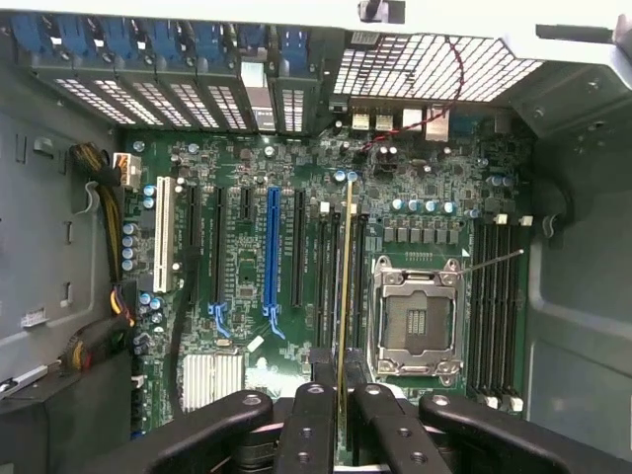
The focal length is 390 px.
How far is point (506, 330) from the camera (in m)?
0.314
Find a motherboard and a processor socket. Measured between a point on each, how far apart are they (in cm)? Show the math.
Motherboard: pixel (262, 204), depth ≈ 30.5 cm
Processor socket: pixel (416, 308), depth ≈ 30.9 cm
Gap across the image ≈ 14.7 cm
Depth gap = 30.9 - 30.5 = 0.4 cm
Distance = √(gap across the image² + depth gap²) = √(14.7² + 0.4²) = 14.7 cm
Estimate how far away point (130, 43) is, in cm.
18.2
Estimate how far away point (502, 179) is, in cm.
30.9
